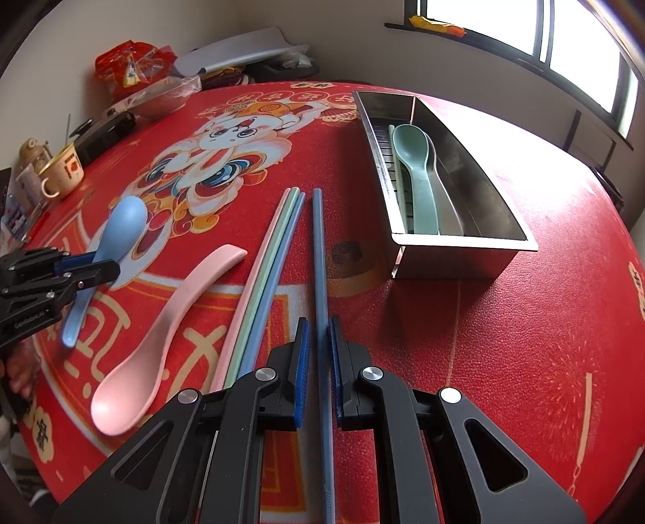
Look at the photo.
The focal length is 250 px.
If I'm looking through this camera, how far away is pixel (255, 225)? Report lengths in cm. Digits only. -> 18.0
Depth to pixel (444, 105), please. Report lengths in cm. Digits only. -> 36.9
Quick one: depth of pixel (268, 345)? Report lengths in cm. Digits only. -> 12.6
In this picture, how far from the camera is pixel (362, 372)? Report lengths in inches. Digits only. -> 3.0
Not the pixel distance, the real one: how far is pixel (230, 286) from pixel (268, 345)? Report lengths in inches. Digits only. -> 1.9
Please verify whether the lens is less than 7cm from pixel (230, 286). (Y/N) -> N
